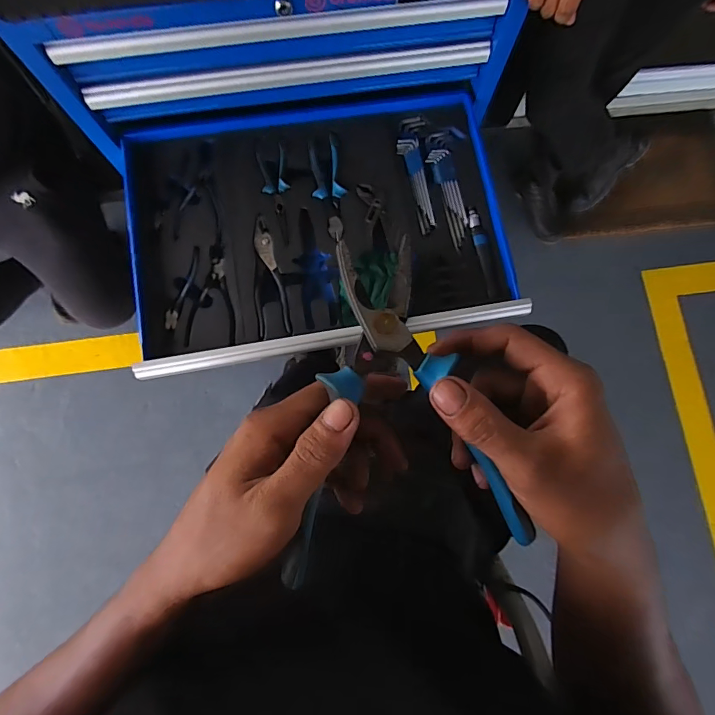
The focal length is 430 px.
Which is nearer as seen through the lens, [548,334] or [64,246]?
[548,334]

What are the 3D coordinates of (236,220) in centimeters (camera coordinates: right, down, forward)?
(-19.8, -22.5, 71.6)

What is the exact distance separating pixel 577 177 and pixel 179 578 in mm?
1520

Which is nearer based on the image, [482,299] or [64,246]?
[482,299]

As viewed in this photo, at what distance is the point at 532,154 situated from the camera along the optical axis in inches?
53.11

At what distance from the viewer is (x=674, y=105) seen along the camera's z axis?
4.846 feet

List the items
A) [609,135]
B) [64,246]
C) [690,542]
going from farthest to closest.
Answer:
[690,542] > [609,135] > [64,246]

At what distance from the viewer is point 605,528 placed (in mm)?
234

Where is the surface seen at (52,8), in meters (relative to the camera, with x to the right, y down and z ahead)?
(-0.369, -0.423, 0.532)

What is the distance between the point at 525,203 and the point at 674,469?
104.7cm

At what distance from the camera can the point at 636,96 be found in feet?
4.718

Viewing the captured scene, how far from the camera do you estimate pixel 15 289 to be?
1.133 metres

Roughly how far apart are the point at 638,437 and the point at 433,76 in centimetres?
145.4

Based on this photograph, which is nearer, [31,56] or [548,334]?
[31,56]

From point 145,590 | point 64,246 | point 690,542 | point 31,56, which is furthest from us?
point 690,542

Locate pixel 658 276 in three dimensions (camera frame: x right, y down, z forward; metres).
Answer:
(1.024, -0.275, 1.445)

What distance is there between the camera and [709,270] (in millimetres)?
1374

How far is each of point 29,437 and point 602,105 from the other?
190.8 cm

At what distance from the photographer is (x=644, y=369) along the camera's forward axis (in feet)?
4.959

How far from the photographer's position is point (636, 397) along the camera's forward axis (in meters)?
1.551

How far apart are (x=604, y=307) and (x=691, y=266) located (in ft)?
0.916

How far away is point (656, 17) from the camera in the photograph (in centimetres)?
92.0

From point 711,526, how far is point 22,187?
2079 mm
